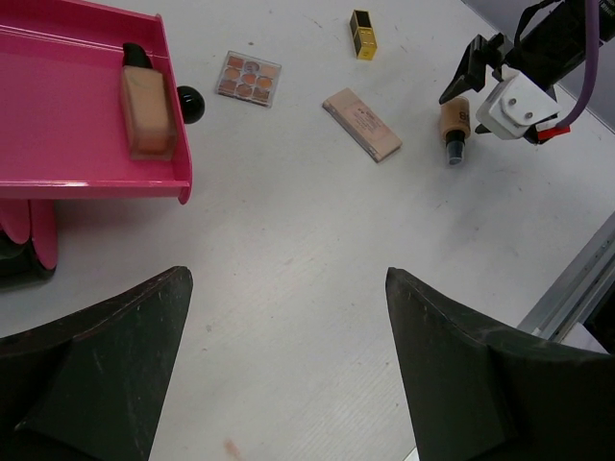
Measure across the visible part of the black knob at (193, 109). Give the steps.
True size ≈ 2.7 cm
Endpoints: (189, 87), (196, 121)
Size in the image = √((196 − 189)² + (121 − 87)²) = 35 px
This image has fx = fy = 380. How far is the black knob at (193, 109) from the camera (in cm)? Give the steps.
Depth = focal length × true size ÷ size in the image = 380 × 2.7 ÷ 35 = 29.3 cm
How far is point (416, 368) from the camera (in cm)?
11.1
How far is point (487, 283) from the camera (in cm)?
42.9
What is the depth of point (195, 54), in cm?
47.8
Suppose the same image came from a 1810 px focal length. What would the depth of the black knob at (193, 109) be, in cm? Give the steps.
Depth = focal length × true size ÷ size in the image = 1810 × 2.7 ÷ 35 = 139.6 cm
